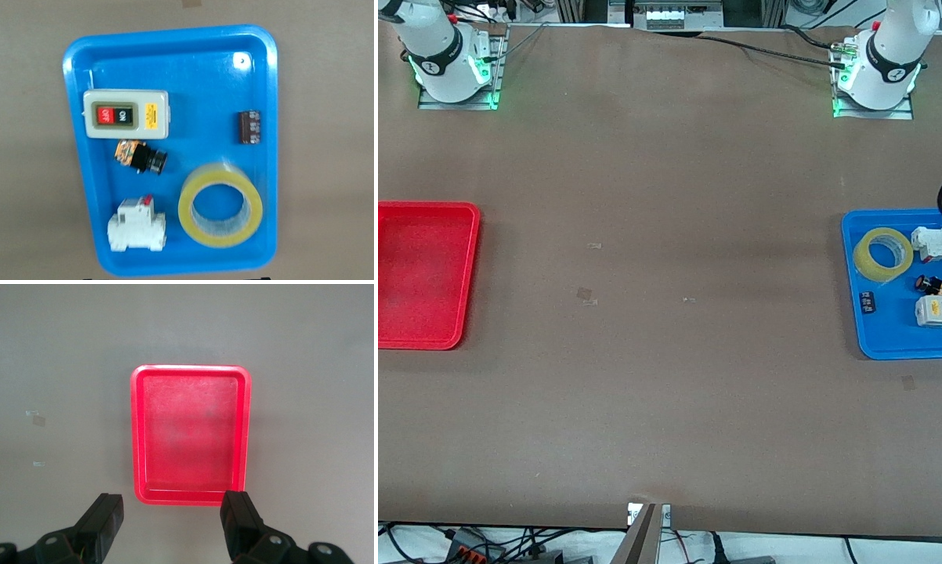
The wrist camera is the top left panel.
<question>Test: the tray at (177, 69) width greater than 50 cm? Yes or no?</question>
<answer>No.</answer>
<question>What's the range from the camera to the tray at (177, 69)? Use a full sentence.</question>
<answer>Looking through the camera, the tray at (177, 69) is about 38.9 cm away.</answer>
